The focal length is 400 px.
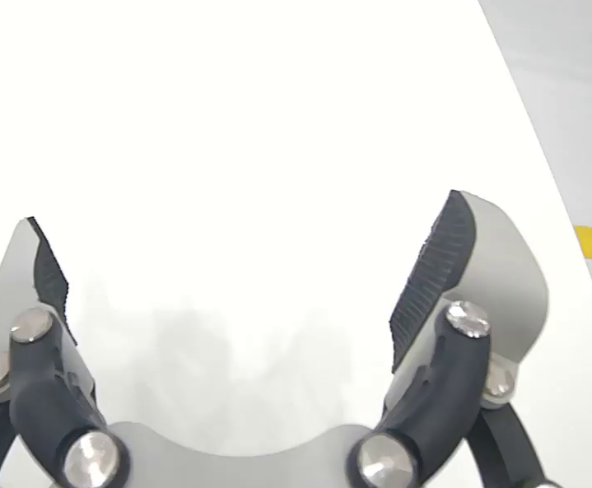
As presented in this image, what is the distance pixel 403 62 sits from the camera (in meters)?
0.306

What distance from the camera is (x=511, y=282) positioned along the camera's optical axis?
87mm

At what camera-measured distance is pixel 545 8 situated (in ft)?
5.661

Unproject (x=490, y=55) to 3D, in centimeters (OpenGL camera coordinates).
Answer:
(17.0, 16.0, -33.8)

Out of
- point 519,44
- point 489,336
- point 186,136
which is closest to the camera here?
point 489,336

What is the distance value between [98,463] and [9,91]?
0.248 m

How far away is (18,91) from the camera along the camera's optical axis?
8.53 inches

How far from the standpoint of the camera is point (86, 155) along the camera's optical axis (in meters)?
0.210

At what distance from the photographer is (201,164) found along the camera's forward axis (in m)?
0.225

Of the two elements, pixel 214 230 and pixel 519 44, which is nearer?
pixel 214 230

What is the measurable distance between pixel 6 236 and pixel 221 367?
12.2 centimetres

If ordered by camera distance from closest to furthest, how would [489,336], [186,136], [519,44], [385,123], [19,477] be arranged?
[489,336]
[19,477]
[186,136]
[385,123]
[519,44]

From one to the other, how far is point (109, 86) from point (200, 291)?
14.7 centimetres

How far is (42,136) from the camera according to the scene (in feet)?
0.686

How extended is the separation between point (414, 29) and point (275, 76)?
0.498 ft

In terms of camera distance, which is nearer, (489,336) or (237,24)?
(489,336)

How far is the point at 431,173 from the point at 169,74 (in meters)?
0.186

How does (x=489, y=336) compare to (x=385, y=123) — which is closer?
(x=489, y=336)

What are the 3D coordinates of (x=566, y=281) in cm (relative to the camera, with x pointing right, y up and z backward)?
(15.7, -2.3, -25.0)

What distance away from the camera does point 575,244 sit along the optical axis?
265mm

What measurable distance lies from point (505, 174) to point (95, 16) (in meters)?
0.313

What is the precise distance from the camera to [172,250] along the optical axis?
7.91 inches

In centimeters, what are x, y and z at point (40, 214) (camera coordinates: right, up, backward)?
(-13.1, 1.2, -19.1)
